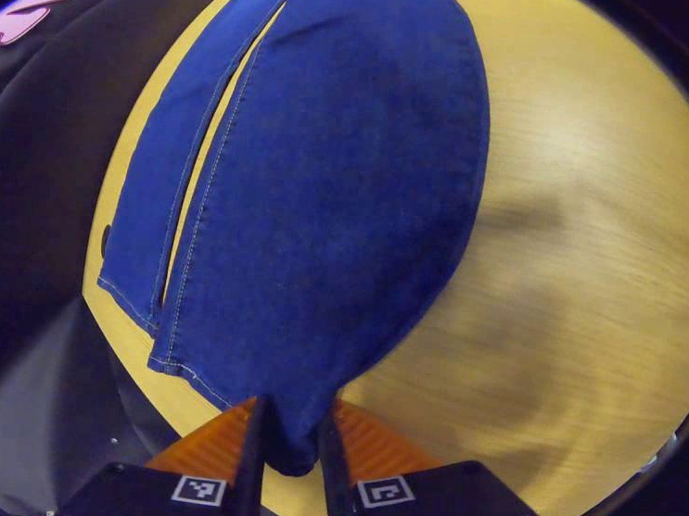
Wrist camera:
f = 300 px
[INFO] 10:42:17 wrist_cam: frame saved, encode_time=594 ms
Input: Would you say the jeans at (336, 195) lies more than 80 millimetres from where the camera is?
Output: yes
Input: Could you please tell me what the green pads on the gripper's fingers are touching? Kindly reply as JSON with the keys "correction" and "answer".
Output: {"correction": "The pads on the gripper's fingers are orange, not green.", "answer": "They are at the edge of the blue fabric."}
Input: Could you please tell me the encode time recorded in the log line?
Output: 594 ms
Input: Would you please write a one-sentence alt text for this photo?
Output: A gripper pinches the edge of a blue denim garment lying on a light wood-grain surface.
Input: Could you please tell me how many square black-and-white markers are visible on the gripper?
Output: Two markers
